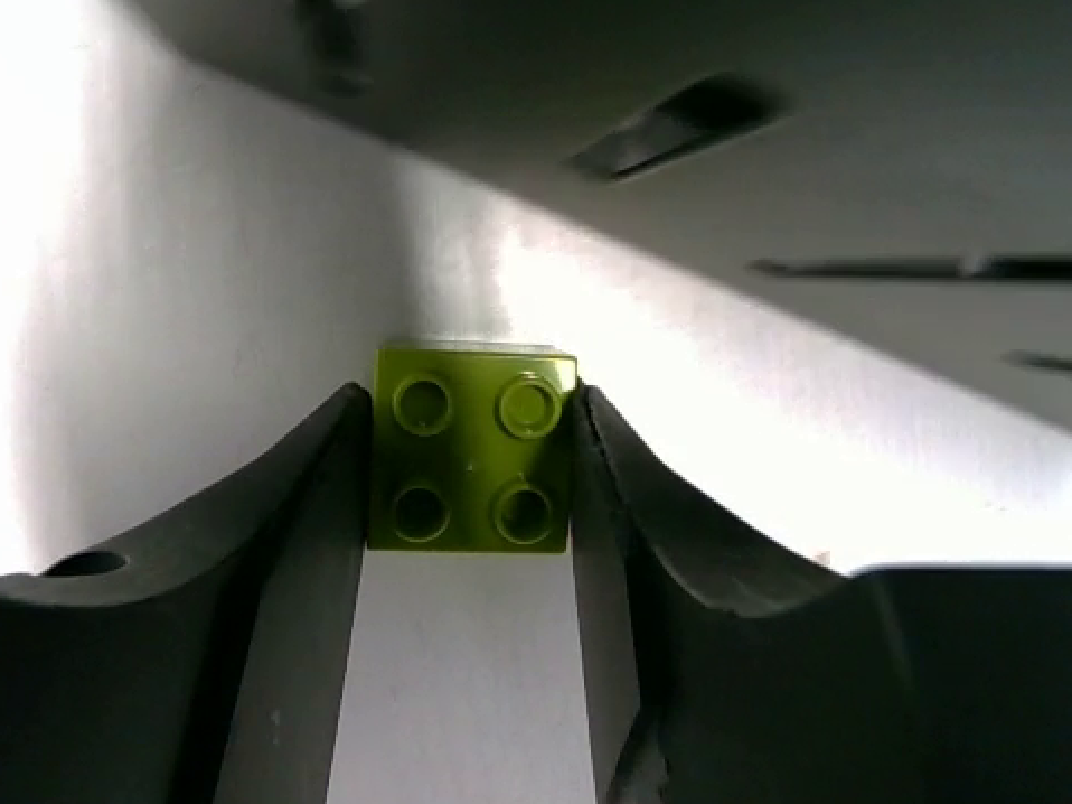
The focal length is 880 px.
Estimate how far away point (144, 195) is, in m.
0.145
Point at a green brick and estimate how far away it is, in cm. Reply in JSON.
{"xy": [471, 419], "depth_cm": 14.0}
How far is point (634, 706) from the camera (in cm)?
8.2
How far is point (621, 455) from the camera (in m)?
0.111
